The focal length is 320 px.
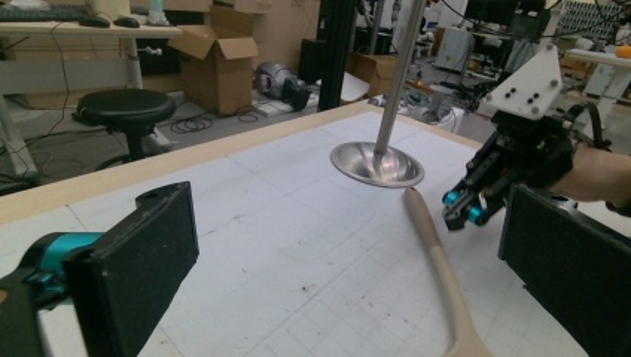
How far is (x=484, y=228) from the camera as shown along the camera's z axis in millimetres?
406

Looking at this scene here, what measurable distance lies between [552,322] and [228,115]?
7.318ft

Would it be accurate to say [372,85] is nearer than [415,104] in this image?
No

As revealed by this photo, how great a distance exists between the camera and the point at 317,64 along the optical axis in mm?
3079

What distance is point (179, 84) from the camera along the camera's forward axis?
2.492 meters

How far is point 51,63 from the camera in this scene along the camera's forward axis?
1593 millimetres

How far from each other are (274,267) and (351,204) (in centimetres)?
14.9

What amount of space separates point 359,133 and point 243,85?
1.816 m

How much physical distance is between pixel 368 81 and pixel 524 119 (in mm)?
2725

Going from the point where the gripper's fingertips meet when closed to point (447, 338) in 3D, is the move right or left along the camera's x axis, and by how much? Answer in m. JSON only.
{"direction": "right", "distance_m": 0.097}

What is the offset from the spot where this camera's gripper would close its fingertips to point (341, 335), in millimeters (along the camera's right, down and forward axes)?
(10, 114, 136)

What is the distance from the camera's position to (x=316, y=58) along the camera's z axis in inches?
119.97

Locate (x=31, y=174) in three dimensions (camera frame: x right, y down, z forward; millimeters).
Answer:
(-1194, -16, 1348)

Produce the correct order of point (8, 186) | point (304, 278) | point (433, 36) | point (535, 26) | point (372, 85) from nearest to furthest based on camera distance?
point (304, 278)
point (8, 186)
point (372, 85)
point (535, 26)
point (433, 36)

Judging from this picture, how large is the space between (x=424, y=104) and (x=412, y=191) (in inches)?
85.31

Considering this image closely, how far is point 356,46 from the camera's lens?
11.032 feet

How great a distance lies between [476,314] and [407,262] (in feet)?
0.250

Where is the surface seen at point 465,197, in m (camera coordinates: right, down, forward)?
(0.149, 0.018, 0.321)

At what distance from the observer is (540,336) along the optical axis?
0.274 metres

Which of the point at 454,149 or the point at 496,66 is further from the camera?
the point at 496,66

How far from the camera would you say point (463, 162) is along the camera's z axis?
583 millimetres

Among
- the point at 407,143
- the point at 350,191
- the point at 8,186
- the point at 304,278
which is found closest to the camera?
the point at 304,278

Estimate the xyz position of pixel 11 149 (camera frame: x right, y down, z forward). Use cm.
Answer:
(-133.5, -12.8, 140.7)

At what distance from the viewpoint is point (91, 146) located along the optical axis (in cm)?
170.3

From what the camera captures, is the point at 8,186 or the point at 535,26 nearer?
the point at 8,186

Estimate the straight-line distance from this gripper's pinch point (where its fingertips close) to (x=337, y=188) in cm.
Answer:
33.1

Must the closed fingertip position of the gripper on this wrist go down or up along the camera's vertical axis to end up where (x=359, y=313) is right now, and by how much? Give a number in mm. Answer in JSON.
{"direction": "down", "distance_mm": 105}
